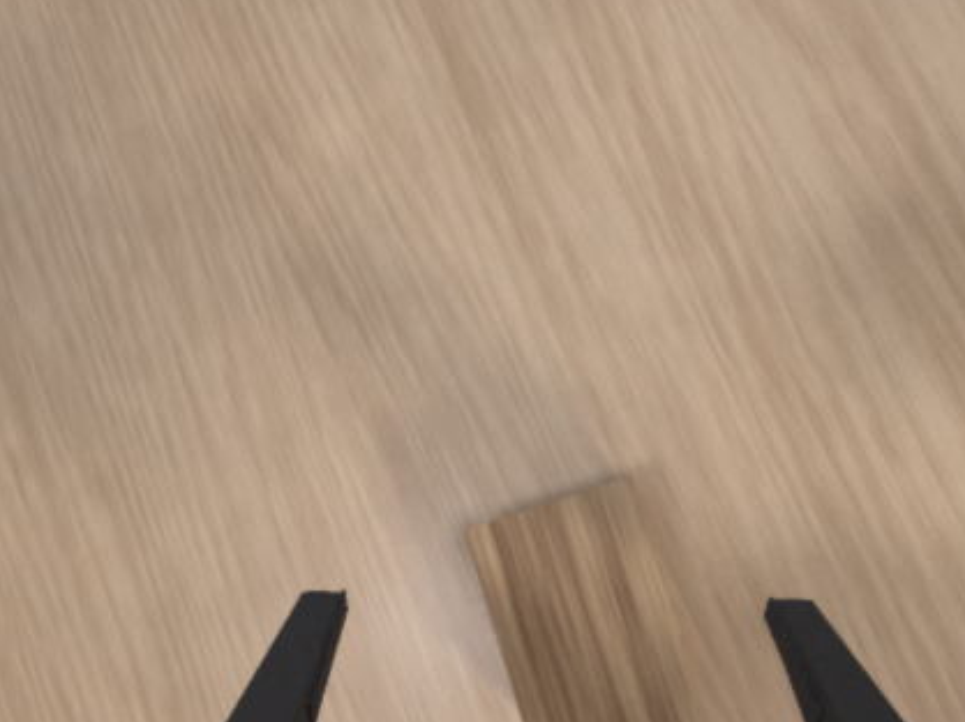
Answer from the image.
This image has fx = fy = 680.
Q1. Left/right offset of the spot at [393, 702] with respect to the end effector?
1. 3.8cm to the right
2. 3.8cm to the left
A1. 2.

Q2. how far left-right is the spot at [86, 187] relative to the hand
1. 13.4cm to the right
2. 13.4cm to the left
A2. 2.

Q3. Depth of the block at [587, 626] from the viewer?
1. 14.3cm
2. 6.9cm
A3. 1.

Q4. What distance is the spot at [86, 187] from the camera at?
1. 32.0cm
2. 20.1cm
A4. 2.

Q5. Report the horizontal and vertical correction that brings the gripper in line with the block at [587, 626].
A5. 0.7cm to the right, 1.6cm down

